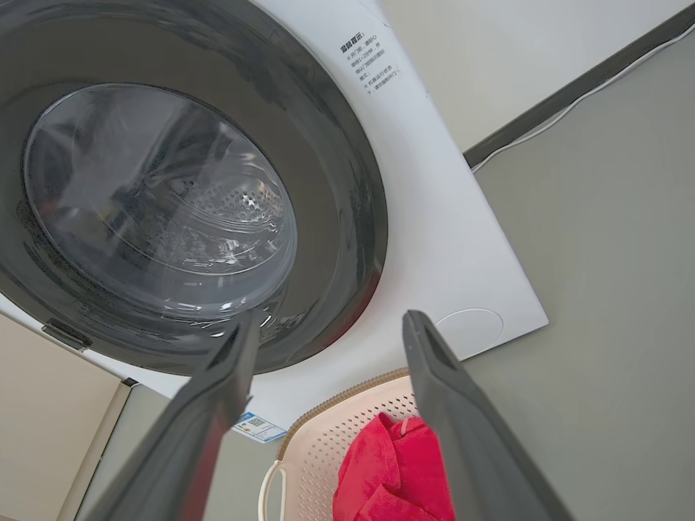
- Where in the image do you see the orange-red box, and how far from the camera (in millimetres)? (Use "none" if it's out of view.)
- none
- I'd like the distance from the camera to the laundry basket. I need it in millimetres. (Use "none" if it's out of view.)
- 571 millimetres
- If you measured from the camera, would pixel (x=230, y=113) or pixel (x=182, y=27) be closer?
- pixel (x=182, y=27)
